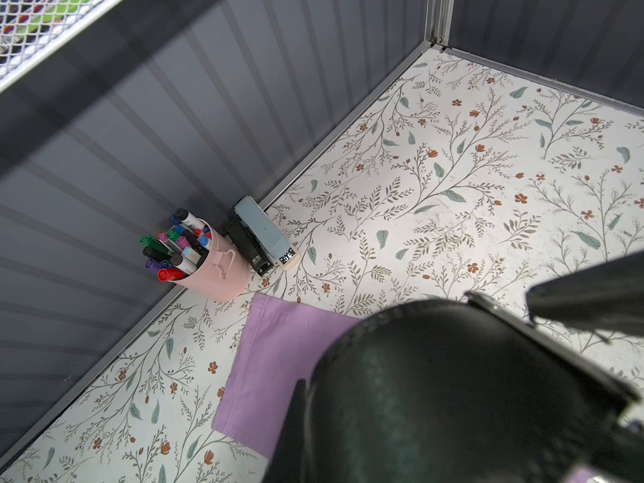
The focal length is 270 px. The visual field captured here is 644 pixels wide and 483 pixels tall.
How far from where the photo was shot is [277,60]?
41.6cm

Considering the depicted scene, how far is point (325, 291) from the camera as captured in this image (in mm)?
427

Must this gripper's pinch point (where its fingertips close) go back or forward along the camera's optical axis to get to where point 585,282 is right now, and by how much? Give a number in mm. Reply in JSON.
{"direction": "back", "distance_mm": 31}

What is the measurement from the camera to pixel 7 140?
0.881ft

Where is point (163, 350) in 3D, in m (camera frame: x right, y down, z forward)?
(-0.269, 0.172, 0.453)

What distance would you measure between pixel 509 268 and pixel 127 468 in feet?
2.001

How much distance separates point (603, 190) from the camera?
388 millimetres

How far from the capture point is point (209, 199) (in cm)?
47.0

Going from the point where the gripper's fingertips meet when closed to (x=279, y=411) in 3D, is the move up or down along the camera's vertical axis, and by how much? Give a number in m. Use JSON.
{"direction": "down", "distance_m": 0.168}

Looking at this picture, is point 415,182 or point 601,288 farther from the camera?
point 415,182

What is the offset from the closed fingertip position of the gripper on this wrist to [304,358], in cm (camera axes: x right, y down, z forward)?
(-2.3, 10.7, 29.3)

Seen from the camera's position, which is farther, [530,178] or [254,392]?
[530,178]

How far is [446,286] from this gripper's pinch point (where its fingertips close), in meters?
0.342

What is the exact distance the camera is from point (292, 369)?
0.387 metres

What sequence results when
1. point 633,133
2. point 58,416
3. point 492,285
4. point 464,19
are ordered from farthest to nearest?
point 464,19 > point 58,416 > point 633,133 > point 492,285

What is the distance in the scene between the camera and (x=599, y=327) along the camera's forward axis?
0.208ft

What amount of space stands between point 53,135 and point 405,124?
520mm

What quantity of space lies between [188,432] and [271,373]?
0.145 metres

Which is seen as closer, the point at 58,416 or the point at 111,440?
the point at 111,440

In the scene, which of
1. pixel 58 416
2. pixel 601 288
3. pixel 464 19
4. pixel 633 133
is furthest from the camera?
pixel 464 19

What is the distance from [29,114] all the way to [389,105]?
53.5 cm

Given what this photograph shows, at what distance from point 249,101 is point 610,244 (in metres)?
0.536

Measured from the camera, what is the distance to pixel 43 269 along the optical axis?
1.165 ft

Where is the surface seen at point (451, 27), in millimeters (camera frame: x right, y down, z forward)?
(284, -443, 603)

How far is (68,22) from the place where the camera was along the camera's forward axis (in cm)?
16.9

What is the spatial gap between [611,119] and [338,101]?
0.443 m

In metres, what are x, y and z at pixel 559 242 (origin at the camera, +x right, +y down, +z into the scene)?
(0.323, 0.002, 0.375)
